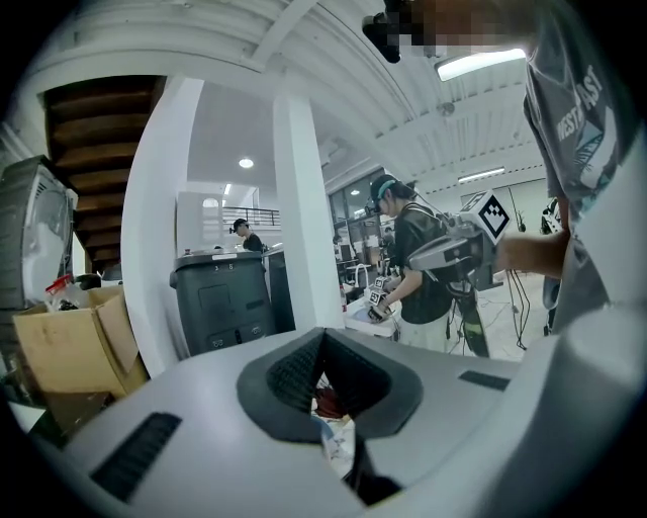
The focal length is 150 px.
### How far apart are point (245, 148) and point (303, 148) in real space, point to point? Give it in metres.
Somewhere around 2.63 m.

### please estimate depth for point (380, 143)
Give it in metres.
Somewhere near 1.92 m.

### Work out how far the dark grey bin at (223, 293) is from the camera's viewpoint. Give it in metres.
Around 0.74 m.

